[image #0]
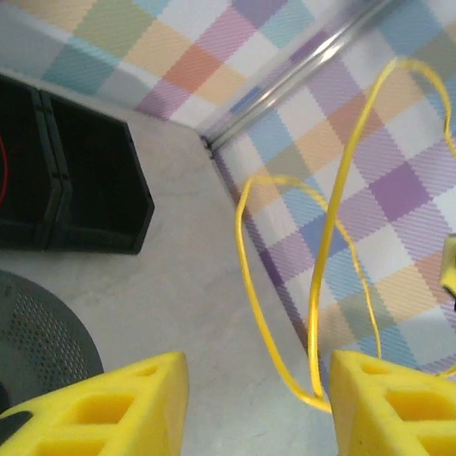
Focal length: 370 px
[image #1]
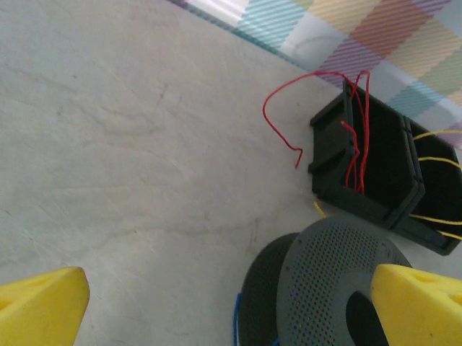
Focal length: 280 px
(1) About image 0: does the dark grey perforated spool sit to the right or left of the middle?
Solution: left
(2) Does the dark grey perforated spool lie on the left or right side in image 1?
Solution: right
